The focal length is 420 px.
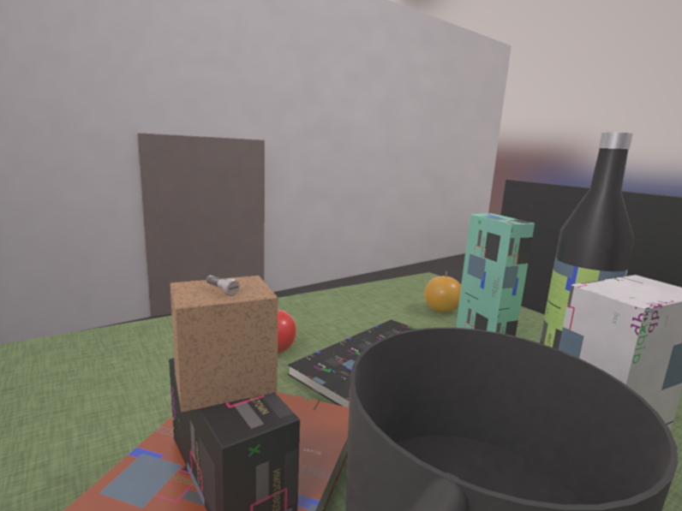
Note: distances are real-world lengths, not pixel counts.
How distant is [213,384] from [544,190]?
935 mm

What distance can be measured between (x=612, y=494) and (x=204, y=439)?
0.292m

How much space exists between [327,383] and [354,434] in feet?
0.658

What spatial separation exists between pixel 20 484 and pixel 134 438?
0.279 ft

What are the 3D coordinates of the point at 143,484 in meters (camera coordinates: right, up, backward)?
(-0.146, -0.169, -0.306)

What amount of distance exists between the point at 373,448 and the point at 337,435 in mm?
139

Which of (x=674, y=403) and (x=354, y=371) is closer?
(x=354, y=371)

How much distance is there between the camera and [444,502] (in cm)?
18.7

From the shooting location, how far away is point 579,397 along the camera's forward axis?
0.333 m

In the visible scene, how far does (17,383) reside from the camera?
461 mm

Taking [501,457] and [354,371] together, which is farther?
[501,457]

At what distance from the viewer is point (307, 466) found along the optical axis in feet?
1.085

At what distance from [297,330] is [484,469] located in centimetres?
33.4

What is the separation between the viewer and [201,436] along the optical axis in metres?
0.275

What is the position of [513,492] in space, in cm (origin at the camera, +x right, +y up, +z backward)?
(14.1, -19.4, -34.0)

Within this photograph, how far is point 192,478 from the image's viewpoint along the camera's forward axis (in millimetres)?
311

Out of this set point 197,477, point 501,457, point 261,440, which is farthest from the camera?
point 501,457

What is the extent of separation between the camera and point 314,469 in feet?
1.078

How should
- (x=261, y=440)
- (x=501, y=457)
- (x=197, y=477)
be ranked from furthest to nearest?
(x=501, y=457) → (x=197, y=477) → (x=261, y=440)

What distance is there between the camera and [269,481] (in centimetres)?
26.6

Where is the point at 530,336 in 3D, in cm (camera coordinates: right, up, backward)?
(29.5, -12.7, -64.7)

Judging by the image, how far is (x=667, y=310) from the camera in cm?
35.0

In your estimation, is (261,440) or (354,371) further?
(354,371)
